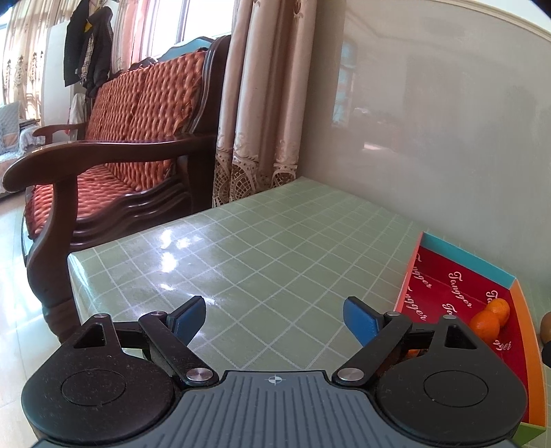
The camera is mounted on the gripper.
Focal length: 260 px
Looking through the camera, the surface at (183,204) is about 68.6 centimetres away.
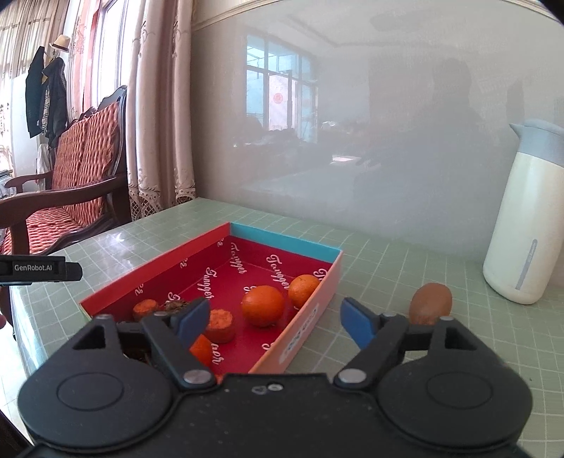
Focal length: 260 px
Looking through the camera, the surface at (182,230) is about 46.7 centimetres away.
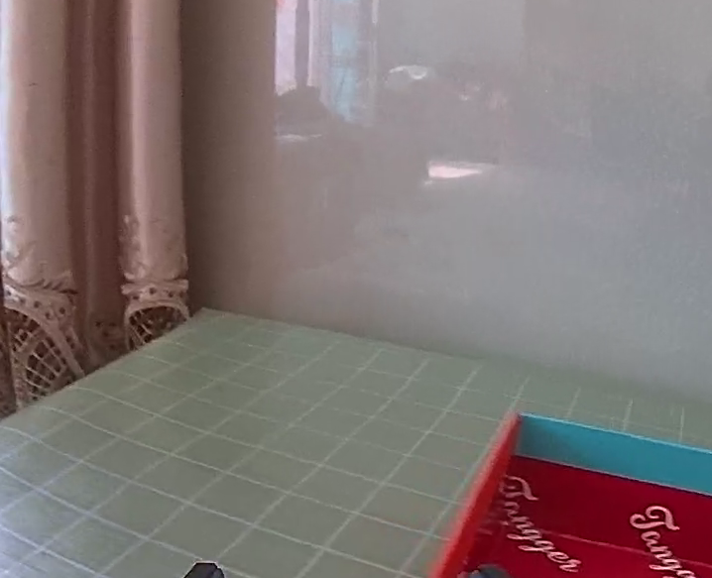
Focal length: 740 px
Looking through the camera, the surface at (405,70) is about 55.2 centimetres away.
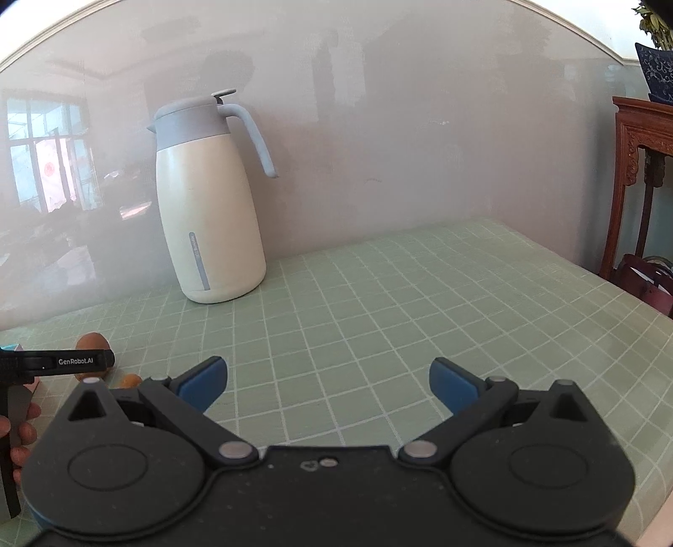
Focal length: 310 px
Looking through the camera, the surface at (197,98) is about 29.0 centimetres away.
